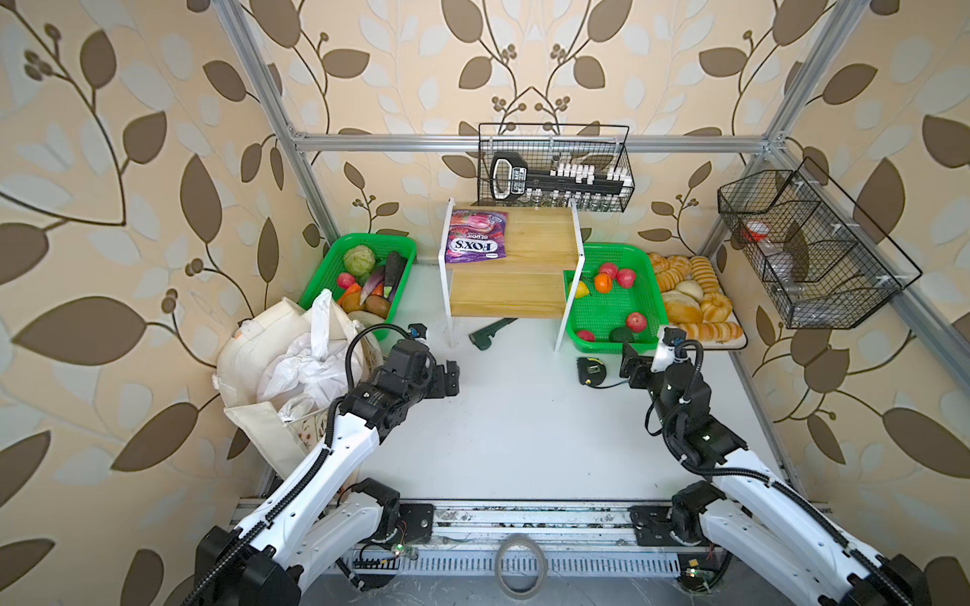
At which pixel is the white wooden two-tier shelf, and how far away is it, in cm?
(493, 262), 76.4 cm
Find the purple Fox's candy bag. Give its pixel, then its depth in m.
(468, 239), 0.780 m
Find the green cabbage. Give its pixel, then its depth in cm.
(358, 260), 112.5 cm
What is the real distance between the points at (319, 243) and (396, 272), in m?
0.252
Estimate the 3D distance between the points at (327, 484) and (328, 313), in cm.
38.7
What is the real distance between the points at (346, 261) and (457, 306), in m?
0.453
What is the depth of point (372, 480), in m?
0.701
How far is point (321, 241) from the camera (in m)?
1.131
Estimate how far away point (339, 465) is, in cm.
47.7
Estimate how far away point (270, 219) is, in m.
0.884
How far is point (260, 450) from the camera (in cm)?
67.4
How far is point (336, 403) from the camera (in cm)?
54.9
